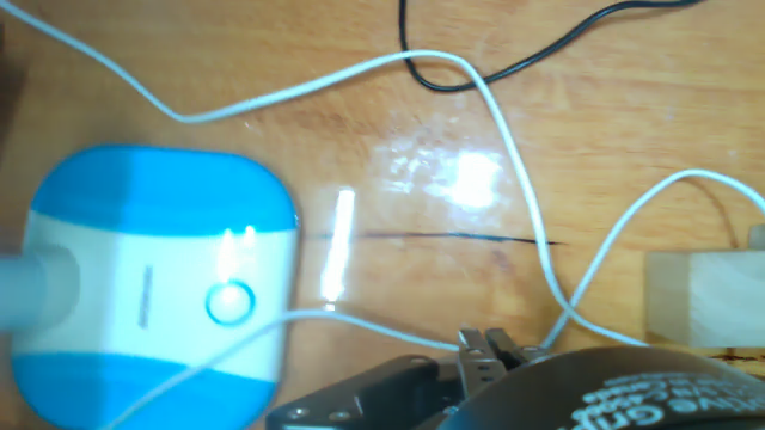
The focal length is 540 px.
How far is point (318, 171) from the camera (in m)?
0.335
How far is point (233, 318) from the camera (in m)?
0.302
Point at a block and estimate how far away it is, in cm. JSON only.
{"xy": [705, 286], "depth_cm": 27.2}
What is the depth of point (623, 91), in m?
0.330
